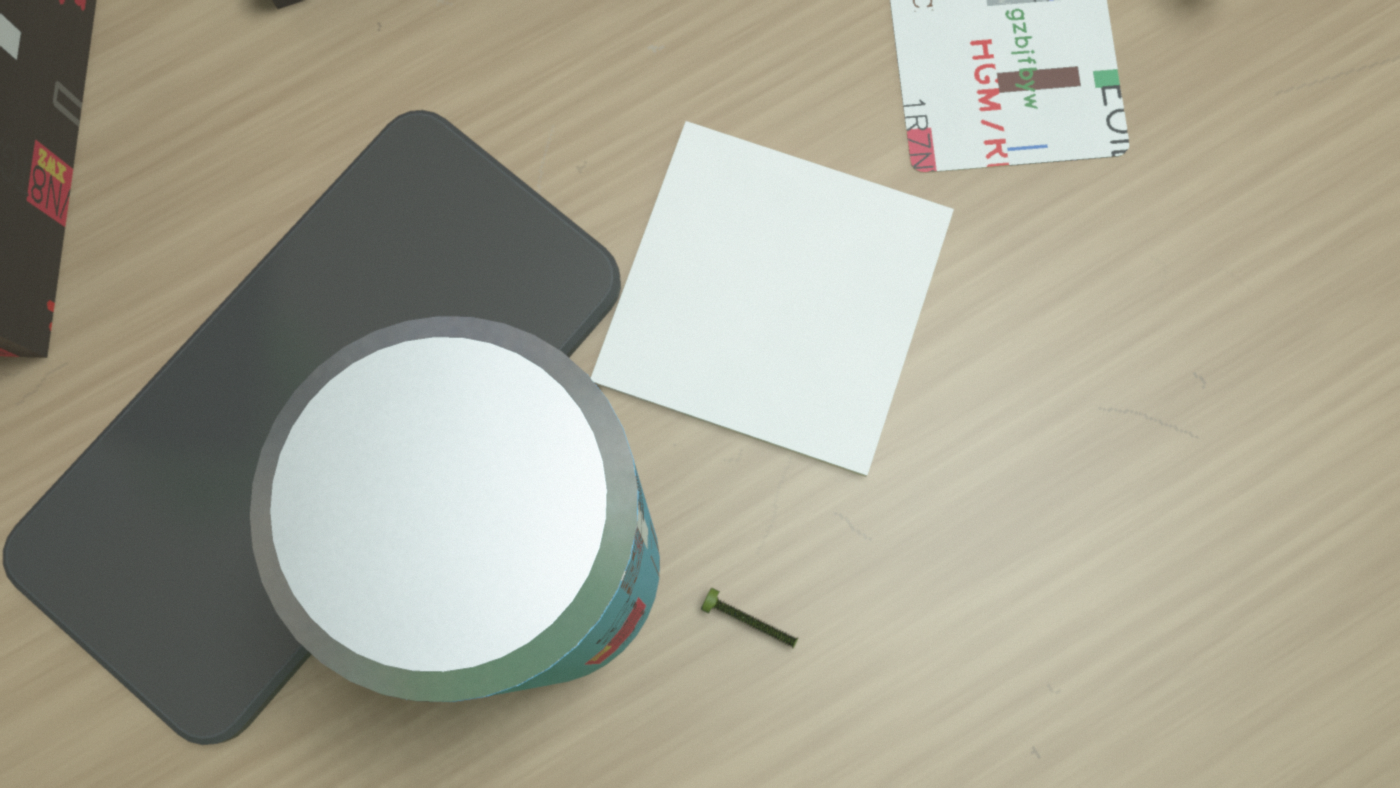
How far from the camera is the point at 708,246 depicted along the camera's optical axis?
32.5 centimetres

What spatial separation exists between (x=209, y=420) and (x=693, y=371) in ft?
0.367

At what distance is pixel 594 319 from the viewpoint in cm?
31.8

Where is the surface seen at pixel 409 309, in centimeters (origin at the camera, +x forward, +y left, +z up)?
(31.7, 6.8, 2.0)

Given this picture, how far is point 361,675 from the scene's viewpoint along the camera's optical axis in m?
0.180

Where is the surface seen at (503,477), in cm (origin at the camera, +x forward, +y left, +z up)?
(18.3, 2.6, -1.1)

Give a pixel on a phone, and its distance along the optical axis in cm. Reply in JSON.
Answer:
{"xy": [208, 413], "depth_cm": 31.2}

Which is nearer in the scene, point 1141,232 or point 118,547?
point 118,547

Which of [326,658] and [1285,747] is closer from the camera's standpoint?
[326,658]

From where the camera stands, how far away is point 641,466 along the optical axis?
0.318 meters

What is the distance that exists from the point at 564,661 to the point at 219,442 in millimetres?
151

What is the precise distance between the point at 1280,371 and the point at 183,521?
25.8 centimetres

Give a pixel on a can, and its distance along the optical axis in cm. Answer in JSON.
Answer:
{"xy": [453, 515], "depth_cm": 18.2}

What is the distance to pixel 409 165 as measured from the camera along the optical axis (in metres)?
0.324

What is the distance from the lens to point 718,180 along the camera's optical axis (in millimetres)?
329

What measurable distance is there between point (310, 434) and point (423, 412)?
15 millimetres

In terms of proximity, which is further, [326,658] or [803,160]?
[803,160]

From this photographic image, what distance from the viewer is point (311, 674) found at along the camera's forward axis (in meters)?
0.309

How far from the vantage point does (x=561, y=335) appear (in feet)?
1.036
